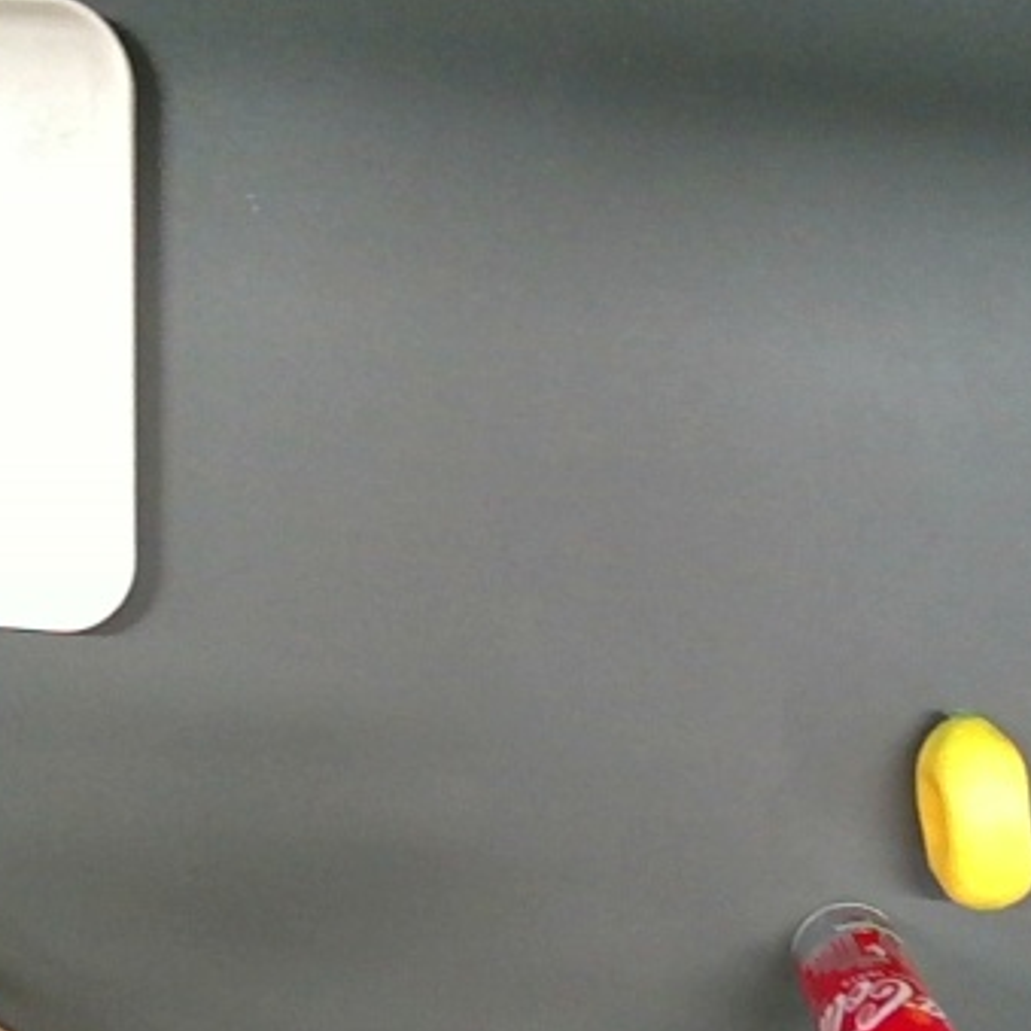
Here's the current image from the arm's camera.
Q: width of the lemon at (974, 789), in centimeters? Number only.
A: 4.6
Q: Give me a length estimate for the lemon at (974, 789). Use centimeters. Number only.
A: 8.3
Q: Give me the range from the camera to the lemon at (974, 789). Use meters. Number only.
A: 0.489
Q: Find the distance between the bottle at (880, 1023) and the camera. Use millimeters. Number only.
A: 445
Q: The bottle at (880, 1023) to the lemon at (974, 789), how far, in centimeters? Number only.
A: 10.9
